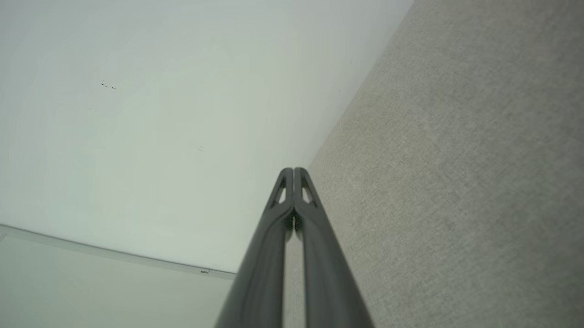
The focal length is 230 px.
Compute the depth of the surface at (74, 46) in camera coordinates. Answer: 48.6 cm.
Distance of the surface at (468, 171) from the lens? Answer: 15.2 cm.
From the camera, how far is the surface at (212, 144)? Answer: 64.0 cm.
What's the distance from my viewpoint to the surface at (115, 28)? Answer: 47.4 cm.
